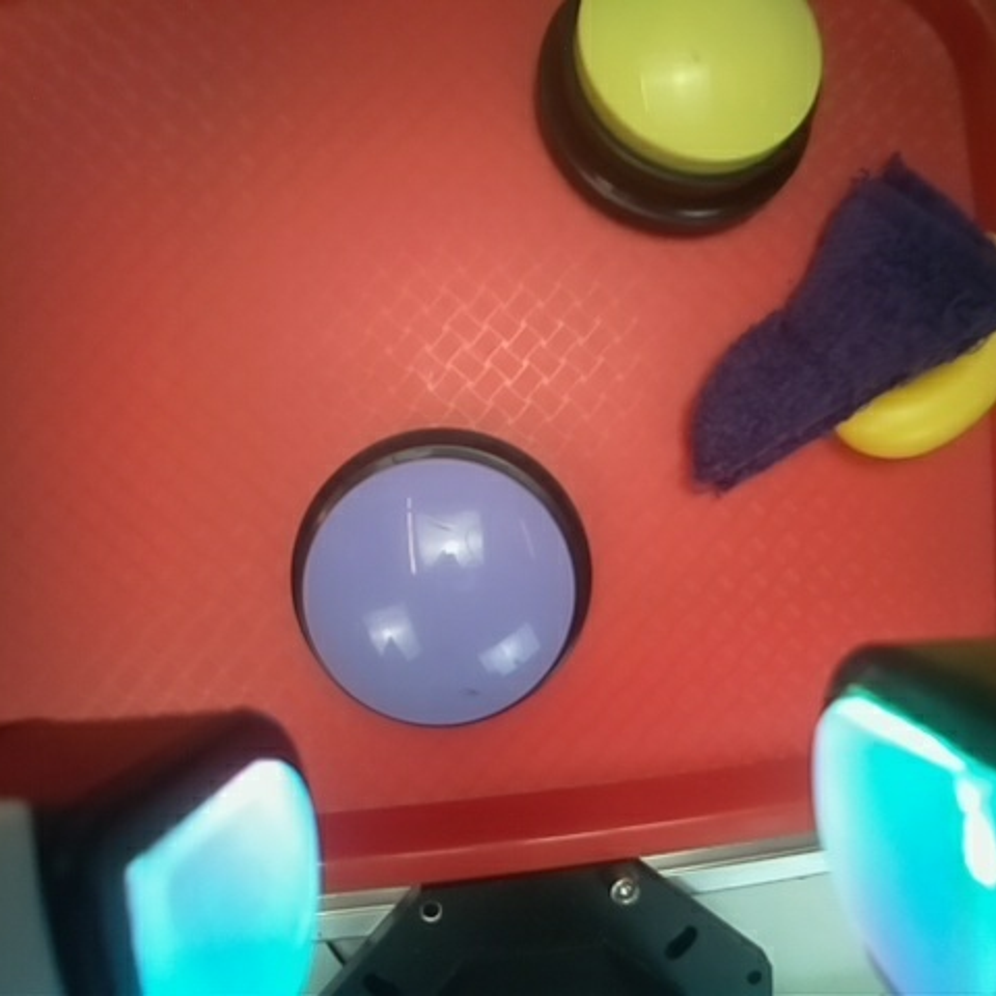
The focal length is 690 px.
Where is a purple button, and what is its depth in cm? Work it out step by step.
Position in the image: (438, 592)
Edges: (335, 681), (544, 471)
Span in pixels = √((544 − 335)² + (681 − 471)²) = 296 px
Actual span ≈ 8.0 cm
Distance from the camera = focal length × actual span / span in pixels = 690 × 8.0 / 296 = 18.6 cm
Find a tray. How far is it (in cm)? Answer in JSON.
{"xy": [154, 312], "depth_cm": 19.5}
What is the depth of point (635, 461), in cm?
21.8
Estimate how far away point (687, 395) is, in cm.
22.0
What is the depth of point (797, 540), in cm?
22.8
